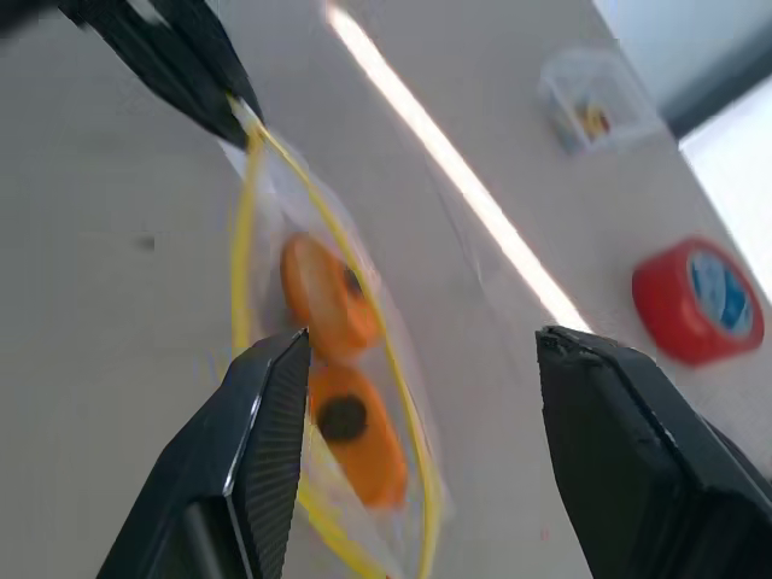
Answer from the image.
the orange snack at <328, 302> span across - 4 cm
the orange snack at <328, 302> real-world length - 7 cm
